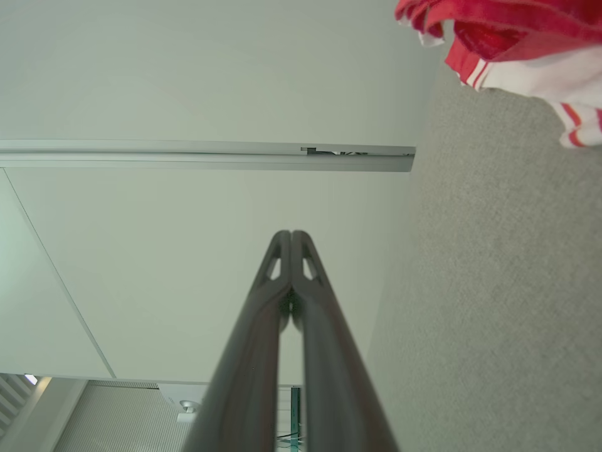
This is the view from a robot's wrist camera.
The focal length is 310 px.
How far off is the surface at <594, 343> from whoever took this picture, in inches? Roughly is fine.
roughly 5 in
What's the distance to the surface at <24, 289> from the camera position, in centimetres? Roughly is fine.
roughly 95 cm
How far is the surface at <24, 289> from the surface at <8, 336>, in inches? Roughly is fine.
roughly 10 in
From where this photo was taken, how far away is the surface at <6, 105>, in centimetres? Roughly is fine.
roughly 63 cm
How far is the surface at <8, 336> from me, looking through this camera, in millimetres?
roughly 1047 mm
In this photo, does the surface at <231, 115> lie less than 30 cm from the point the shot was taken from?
no
